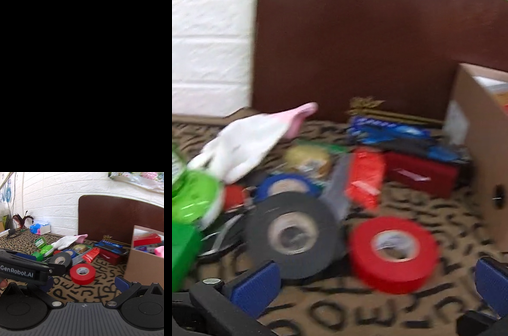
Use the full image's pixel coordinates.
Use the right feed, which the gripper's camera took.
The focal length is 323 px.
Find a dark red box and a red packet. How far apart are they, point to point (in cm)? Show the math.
Dark red box: at (421, 173), depth ~ 36.2 cm
Red packet: at (365, 170), depth ~ 35.6 cm
Difference across the image ~ 6.2 cm
Depth difference = 36.2 - 35.6 = 0.6 cm
Total distance = sqrt(difference across the image**2 + depth difference**2) = sqrt(6.2**2 + 0.6**2) = 6.2 cm
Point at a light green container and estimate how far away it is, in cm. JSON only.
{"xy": [193, 196], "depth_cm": 23.6}
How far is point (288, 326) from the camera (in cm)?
20.7
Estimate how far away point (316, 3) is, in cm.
39.4
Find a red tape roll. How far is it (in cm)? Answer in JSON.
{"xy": [393, 252], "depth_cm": 26.4}
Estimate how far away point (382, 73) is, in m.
0.464
